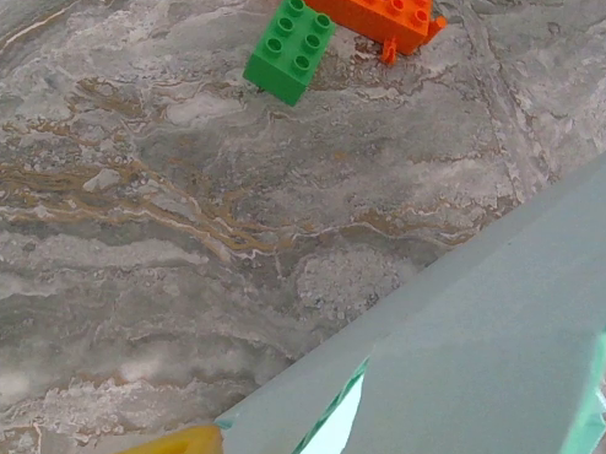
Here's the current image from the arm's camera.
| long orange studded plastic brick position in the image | column 362, row 4 |
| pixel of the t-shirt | t-shirt not visible |
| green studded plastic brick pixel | column 295, row 48 |
